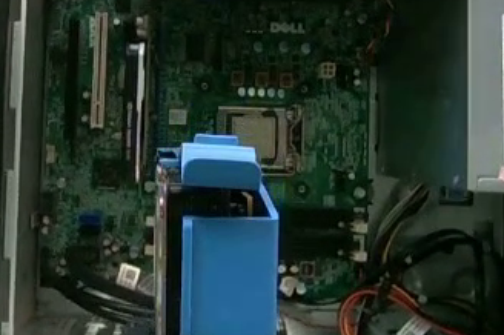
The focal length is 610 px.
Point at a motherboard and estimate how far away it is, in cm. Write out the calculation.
Position in the image: (208, 53)
Edges: (47, 122), (368, 132)
Size in pixels = √((368 - 47)² + (132 - 122)²) = 321 px
Physical size ≈ 24.0 cm
Distance = focal length · physical size / size in pixels = 610 · 24.0 / 321 = 45.6 cm
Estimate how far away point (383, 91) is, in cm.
45.3
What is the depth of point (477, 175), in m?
0.312
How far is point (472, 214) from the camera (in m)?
0.458
